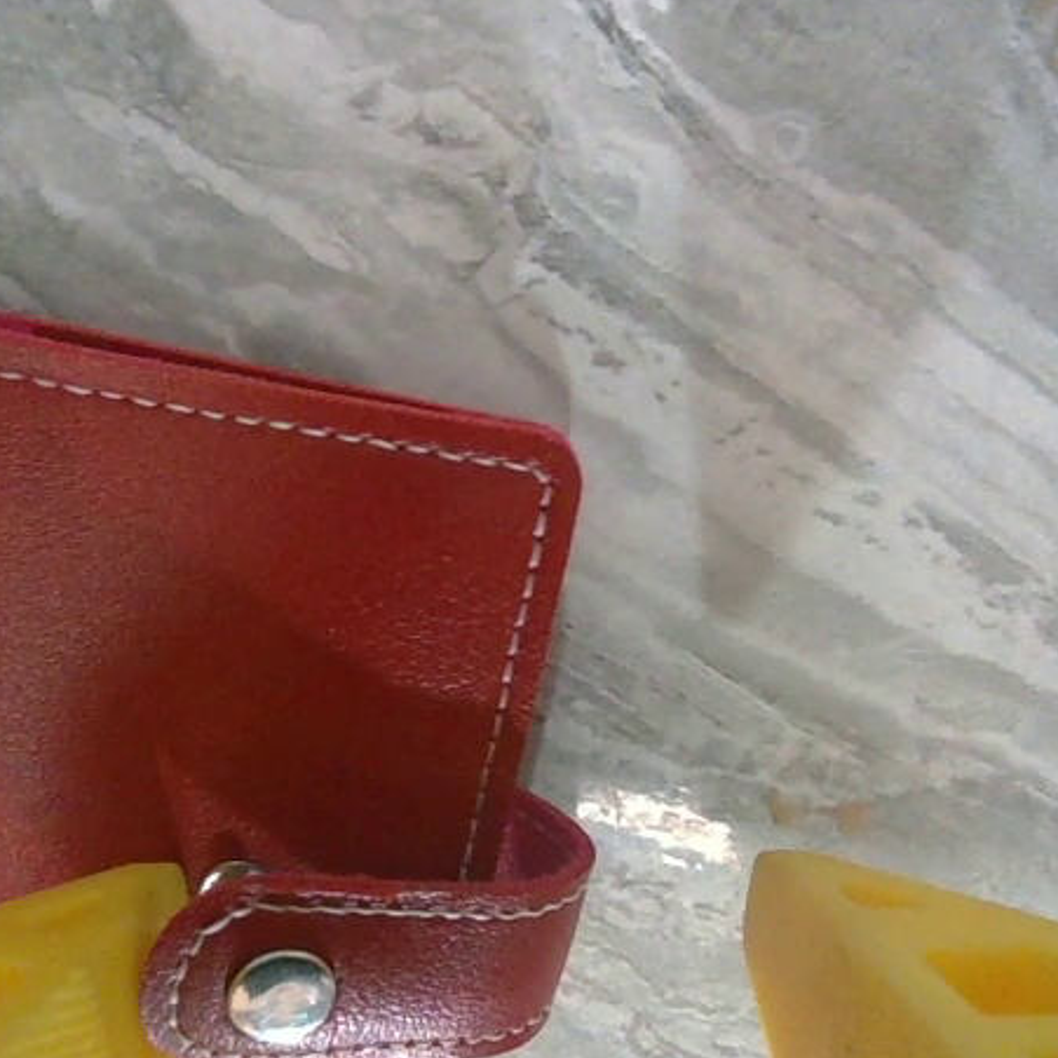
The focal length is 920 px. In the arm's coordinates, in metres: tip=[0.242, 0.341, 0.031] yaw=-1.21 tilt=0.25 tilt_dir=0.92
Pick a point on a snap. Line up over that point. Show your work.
Snap: at (282, 993)
Where the gripper would land: (470, 901)
Offset right in the picture ≈ -0.015 m
Offset up in the picture ≈ -0.001 m
Picture right, in the arm's axes = (cos(yaw), sin(yaw)) = (cos(-1.21), sin(-1.21)) = (0.353, -0.936)
Picture up, in the arm's axes = (-sin(yaw), cos(yaw)) = (0.936, 0.353)
Move = offset right * picture right + offset up * picture up = -0.015 * (0.353, -0.936) + (-0.001) * (0.936, 0.353) = (-0.006, 0.014) m
New position = tip + move = (0.242, 0.341) + (-0.006, 0.014) = (0.236, 0.355) m
Length of the move = sqrt((-0.006)^2 + 0.014^2) = 0.015 m
Lined up already (within 0.02 m)? 0.015 < 0.02, so yes
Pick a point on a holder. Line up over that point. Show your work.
Holder: at (177, 578)
Where the gripper would land: (470, 901)
Offset right in the picture ≈ -0.026 m
Offset up in the picture ≈ 0.035 m
Picture right, in the arm's axes = (cos(yaw), sin(yaw)) = (cos(-1.21), sin(-1.21)) = (0.353, -0.936)
Picture up, in the arm's axes = (-sin(yaw), cos(yaw)) = (0.936, 0.353)
Move = offset right * picture right + offset up * picture up = -0.026 * (0.353, -0.936) + 0.035 * (0.936, 0.353) = (0.024, 0.037) m
New position = tip + move = (0.242, 0.341) + (0.024, 0.037) = (0.266, 0.378) m
Length of the move = sqrt(0.024^2 + 0.037^2) = 0.044 m
Lined up already (within 0.02 m)? 0.044 >= 0.02, so no
